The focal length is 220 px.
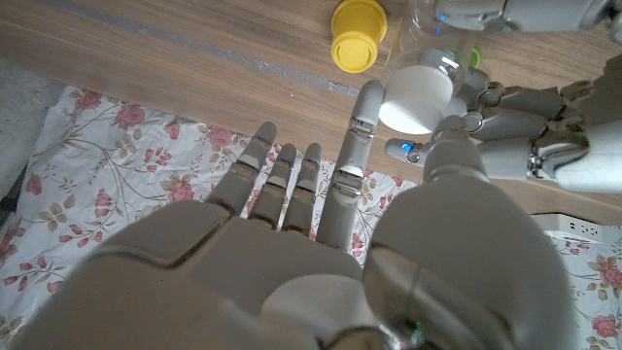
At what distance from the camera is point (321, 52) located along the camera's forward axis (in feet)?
0.832

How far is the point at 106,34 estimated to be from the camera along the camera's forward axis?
30.1 cm

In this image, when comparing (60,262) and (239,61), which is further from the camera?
(60,262)

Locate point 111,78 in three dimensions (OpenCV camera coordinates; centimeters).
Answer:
(-38.6, -18.2, 40.9)

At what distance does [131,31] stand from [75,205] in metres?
0.380

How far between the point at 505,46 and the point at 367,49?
132mm

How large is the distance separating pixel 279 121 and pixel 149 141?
0.324 m

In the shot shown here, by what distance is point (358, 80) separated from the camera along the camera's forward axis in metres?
0.283

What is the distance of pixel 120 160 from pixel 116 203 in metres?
0.088

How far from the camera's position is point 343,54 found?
0.209m

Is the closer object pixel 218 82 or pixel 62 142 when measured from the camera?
pixel 218 82

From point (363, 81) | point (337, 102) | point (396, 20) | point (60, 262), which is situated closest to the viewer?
point (396, 20)

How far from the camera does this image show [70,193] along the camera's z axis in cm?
45.1

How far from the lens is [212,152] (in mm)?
522

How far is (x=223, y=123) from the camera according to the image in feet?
1.626

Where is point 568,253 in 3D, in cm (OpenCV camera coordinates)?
(74.2, 19.2, 63.3)

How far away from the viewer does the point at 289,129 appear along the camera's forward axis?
44.9 centimetres

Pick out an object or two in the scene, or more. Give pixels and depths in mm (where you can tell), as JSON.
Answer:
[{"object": "clear medicine bottle", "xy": [427, 39]}, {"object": "yellow cup", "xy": [359, 22], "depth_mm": 192}, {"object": "white cap", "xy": [416, 99]}]
